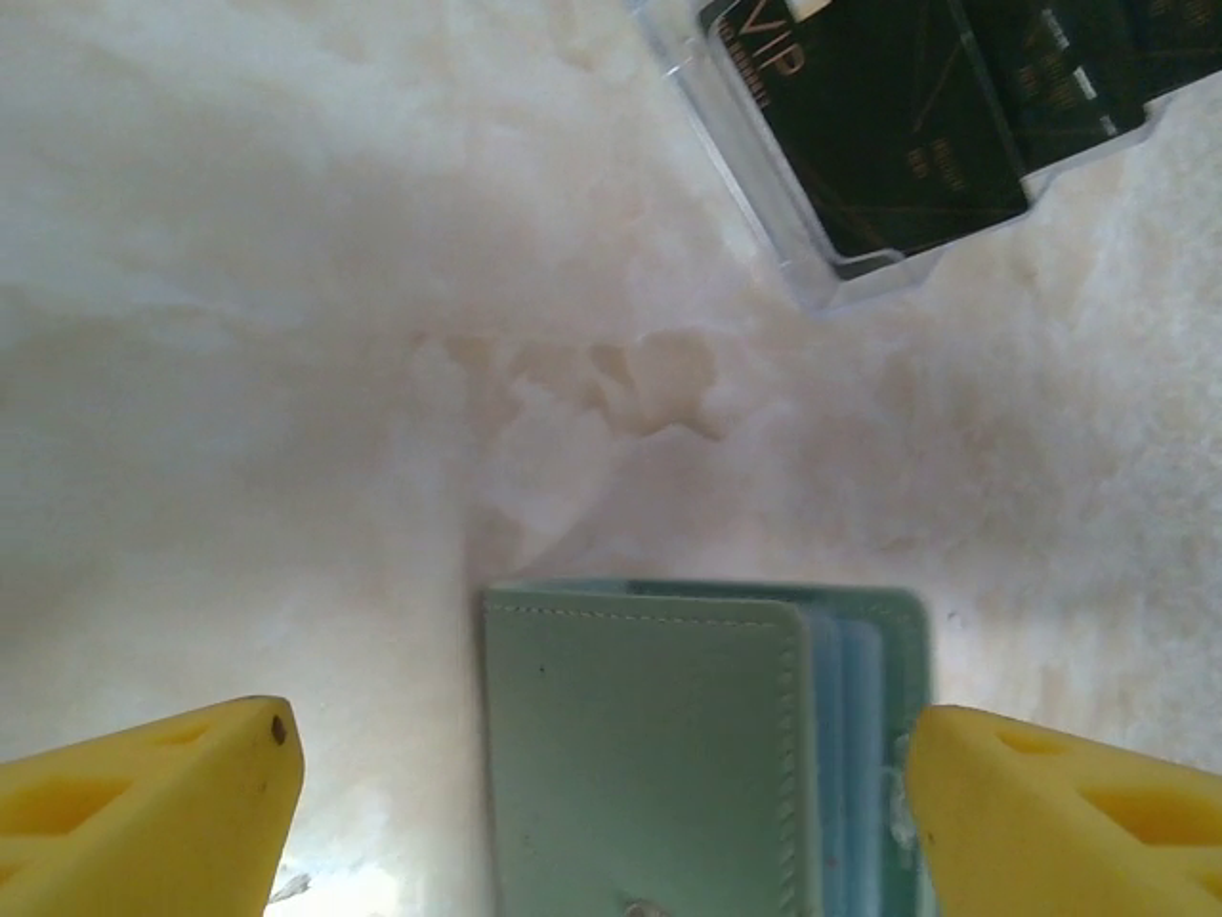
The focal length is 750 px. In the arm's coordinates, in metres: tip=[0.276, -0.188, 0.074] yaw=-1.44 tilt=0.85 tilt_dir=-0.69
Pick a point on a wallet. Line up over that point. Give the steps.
Wallet: at (697, 740)
Spot straight below the gripper: (393, 666)
Error right in the image ~ 0.023 m
Error up in the image ~ -0.006 m
Image right, in the arm's axes = (cos(yaw), sin(yaw)) = (cos(-1.44), sin(-1.44)) = (0.130, -0.991)
Image up, in the arm's axes = (-sin(yaw), cos(yaw)) = (0.991, 0.130)
Move = error right * image right + error up * image up = 0.023 * (0.130, -0.991) + (-0.006) * (0.991, 0.130) = (-0.003, -0.024) m
Target = tip + move = (0.276, -0.188) + (-0.003, -0.024) = (0.273, -0.212) m
Length of the move = sqrt((-0.003)**2 + (-0.024)**2) = 0.024 m
Lined up before the move (within 0.02 m)? 0.024 >= 0.02, so no
